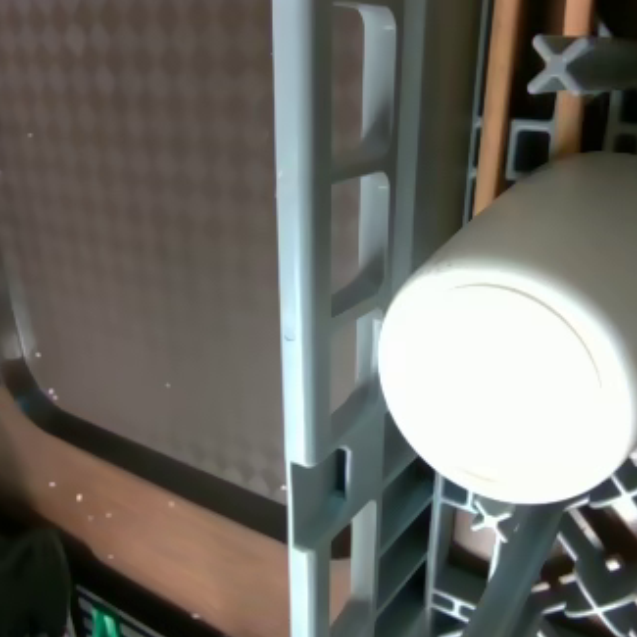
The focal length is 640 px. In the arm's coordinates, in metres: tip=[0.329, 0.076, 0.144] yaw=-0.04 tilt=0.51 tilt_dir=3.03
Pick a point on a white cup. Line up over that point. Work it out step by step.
White cup: pixel (555, 318)
Spot straight below the gripper: (479, 436)
Gap right in the image ≈ 0.013 m
Gap up in the image ≈ 0.029 m
Image right, in the arm's axes = (cos(yaw), sin(yaw)) = (cos(-0.04), sin(-0.04)) = (0.999, -0.040)
Image up, in the arm's axes = (-sin(yaw), cos(yaw)) = (0.040, 0.999)
Move = gap right × image right + gap up × image up = 0.013 × (0.999, -0.040) + 0.029 × (0.040, 0.999) = (0.014, 0.028) m
New position = tip + move = (0.329, 0.076) + (0.014, 0.028) = (0.343, 0.104) m
Distance to move = √(0.014² + 0.028²) = 0.031 m
Lined up before moving (within 0.02 m)? 0.031 ≥ 0.02, so no
